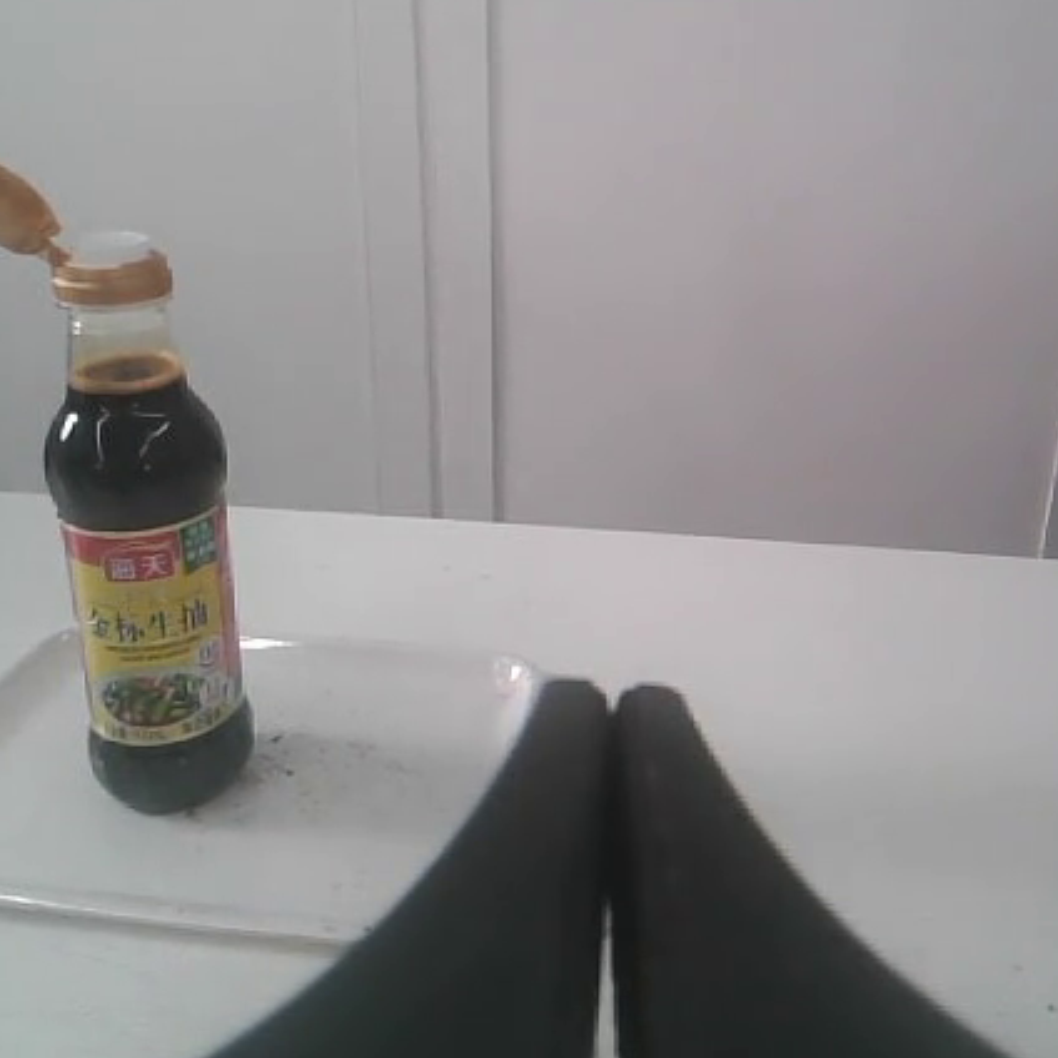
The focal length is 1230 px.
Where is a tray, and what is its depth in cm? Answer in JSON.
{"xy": [383, 739], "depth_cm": 56.8}
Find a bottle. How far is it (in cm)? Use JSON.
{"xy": [133, 452], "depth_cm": 46.3}
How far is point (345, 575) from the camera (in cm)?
71.9
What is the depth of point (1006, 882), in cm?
49.0
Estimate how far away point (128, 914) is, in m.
0.462
